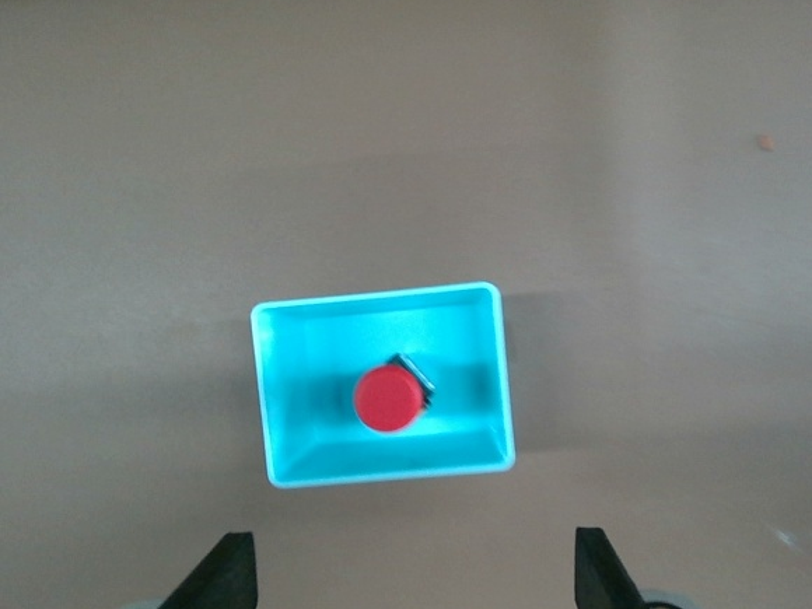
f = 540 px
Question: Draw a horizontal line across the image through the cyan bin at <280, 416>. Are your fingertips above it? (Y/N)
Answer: N

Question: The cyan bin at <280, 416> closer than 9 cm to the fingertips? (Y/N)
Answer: N

